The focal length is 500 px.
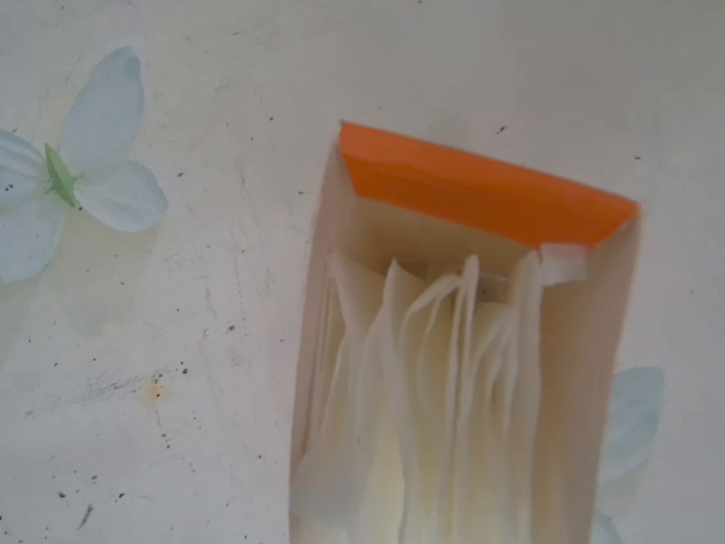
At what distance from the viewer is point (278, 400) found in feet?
0.702

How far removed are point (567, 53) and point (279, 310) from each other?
16.3cm

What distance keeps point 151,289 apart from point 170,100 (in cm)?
8.3

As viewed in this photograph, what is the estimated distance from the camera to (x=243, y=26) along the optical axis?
0.235 meters

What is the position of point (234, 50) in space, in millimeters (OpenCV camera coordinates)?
(-60, -95, 234)

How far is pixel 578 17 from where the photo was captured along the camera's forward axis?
22.9cm

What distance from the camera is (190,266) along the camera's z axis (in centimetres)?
22.3

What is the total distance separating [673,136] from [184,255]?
0.708 ft

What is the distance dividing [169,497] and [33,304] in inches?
4.11

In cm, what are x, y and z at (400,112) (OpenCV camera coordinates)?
(1.6, -6.5, 22.7)

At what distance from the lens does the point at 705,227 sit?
0.217 meters

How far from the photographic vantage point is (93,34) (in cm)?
23.8

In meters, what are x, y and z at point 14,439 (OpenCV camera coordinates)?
(-0.159, 0.071, 0.217)

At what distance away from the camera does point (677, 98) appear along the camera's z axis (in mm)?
223

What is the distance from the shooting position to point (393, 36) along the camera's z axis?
0.231 metres

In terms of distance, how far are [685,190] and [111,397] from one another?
0.261 metres

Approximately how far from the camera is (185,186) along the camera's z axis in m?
0.227

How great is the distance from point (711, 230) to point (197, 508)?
24.3cm
